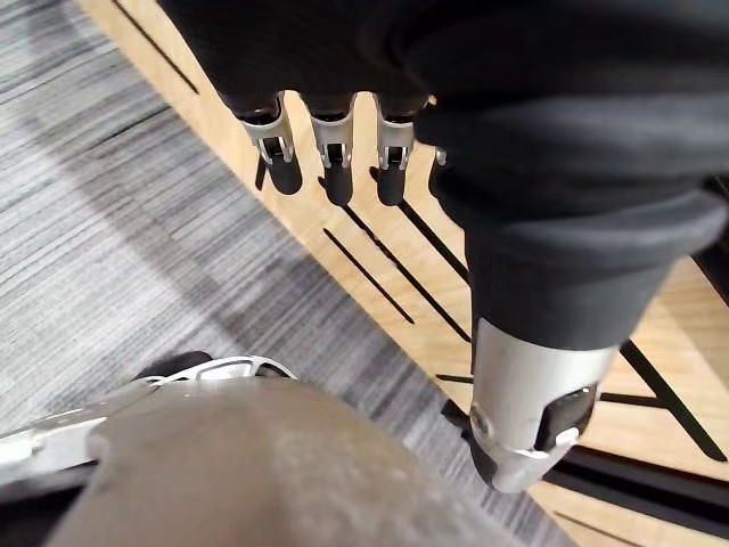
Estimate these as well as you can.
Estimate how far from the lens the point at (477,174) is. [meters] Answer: Roughly 0.061 m
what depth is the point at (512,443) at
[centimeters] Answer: Roughly 9.1 cm
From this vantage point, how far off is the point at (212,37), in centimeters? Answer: Roughly 7.5 cm
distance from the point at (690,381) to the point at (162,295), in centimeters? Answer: Roughly 65.6 cm
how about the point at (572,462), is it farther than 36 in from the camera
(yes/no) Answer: No
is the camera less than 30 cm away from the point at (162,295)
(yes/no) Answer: No
